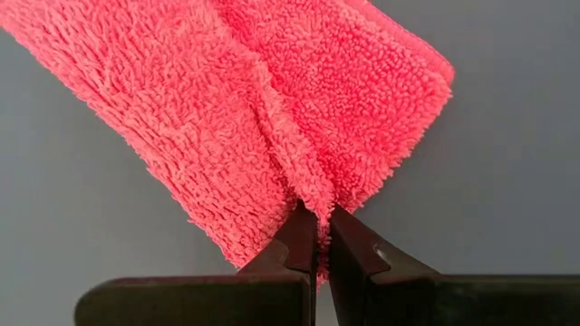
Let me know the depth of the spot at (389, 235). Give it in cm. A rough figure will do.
10 cm.
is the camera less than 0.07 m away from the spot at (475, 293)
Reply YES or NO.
YES
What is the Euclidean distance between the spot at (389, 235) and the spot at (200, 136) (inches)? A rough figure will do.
About 3 in.
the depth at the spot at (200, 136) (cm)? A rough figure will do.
Somewhere near 10 cm.
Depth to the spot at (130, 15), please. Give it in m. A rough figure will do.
Estimated at 0.09 m.
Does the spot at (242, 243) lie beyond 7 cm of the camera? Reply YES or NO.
YES
